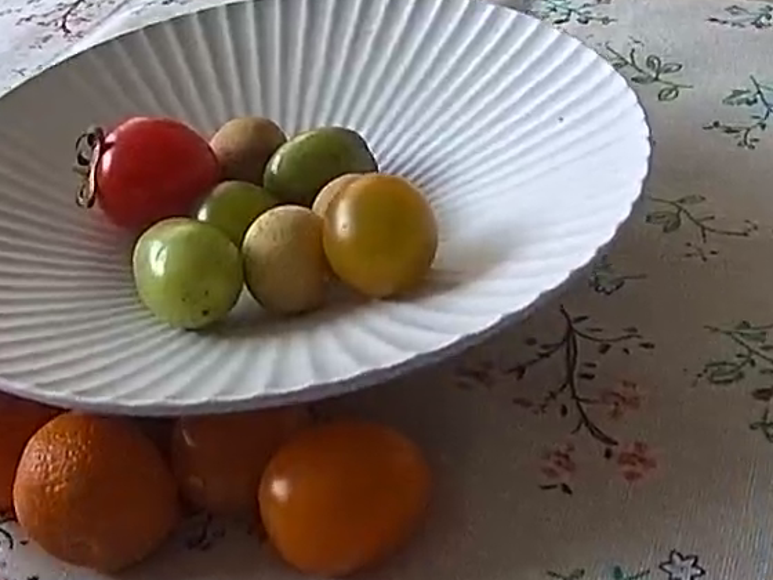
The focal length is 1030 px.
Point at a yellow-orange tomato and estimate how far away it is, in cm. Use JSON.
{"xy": [343, 486], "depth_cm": 20.6}
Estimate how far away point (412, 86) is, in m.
0.324
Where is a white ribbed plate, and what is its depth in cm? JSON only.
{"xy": [518, 131], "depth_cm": 29.4}
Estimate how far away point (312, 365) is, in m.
0.217
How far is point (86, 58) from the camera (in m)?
0.332
